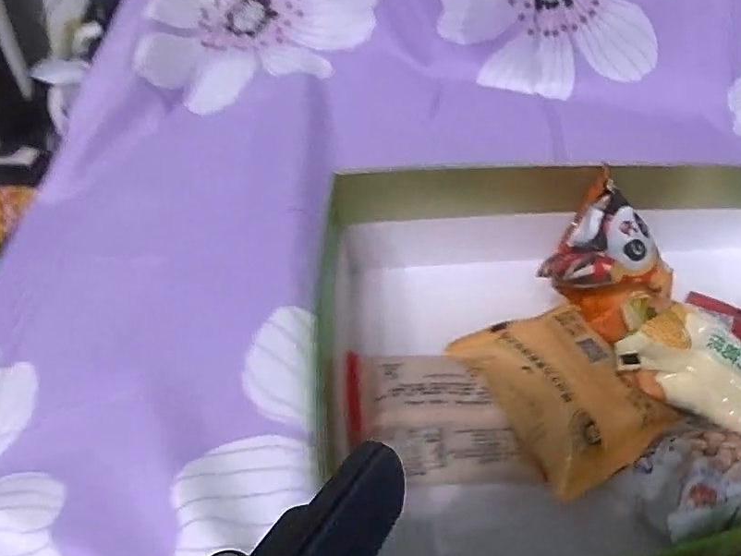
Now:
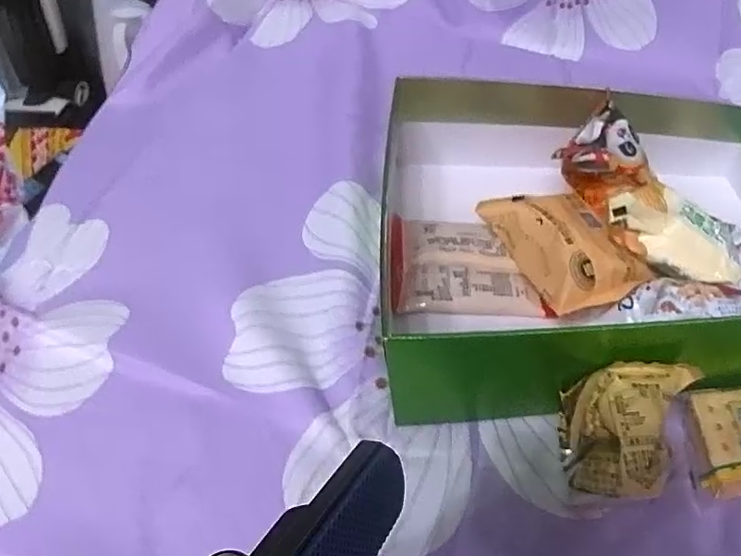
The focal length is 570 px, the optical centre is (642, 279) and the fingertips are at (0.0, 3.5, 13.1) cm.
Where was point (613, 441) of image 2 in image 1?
out of view
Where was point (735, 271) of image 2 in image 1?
out of view
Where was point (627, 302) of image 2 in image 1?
[645, 463]
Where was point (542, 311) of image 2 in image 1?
[540, 479]
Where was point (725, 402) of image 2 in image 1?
out of view
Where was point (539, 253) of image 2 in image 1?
[530, 410]
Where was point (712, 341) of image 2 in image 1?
out of view
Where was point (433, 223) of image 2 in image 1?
[397, 359]
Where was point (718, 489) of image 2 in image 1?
out of view
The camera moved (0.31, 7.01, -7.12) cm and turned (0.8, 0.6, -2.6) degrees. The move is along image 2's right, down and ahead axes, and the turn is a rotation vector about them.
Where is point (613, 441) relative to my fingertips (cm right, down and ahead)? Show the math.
Same point in image 1: out of view, so can't triangulate
Estimated depth ~ 22.7 cm
Right of the camera ~ -1.2 cm
Down from the camera ~ 6.6 cm
Offset = (right, down, depth) - fingertips = (-1.2, 6.6, 22.7) - (0.0, 3.5, 13.1) = (-1.2, 3.1, 9.6) cm
Would the fingertips close on that exact spot? no
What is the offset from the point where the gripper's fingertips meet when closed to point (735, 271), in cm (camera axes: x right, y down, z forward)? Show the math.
Same point in image 1: out of view, so can't triangulate
Estimated depth ~ 30.7 cm
Right of the camera = (x - centre x) * depth / focal length = (735 - 642) * 30.7 / 570 = 5.0 cm
Down from the camera = (y - centre y) * depth / focal length = (271 - 279) * 30.7 / 570 = -0.4 cm
Offset = (right, down, depth) - fingertips = (5.0, -0.4, 30.7) - (0.0, 3.5, 13.1) = (5.0, -3.9, 17.6) cm
Would the fingertips close on that exact spot? no
